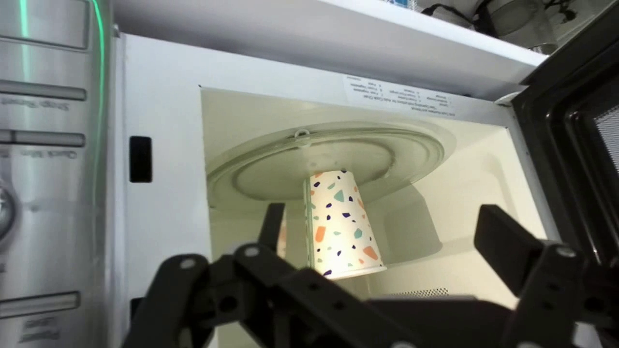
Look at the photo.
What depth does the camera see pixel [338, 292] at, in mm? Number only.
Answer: 89
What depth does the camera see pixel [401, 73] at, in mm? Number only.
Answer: 324
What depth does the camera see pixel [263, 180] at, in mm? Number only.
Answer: 388
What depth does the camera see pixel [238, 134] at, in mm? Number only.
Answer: 287
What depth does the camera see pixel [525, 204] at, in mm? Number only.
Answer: 358
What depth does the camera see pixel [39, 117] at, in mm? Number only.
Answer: 141
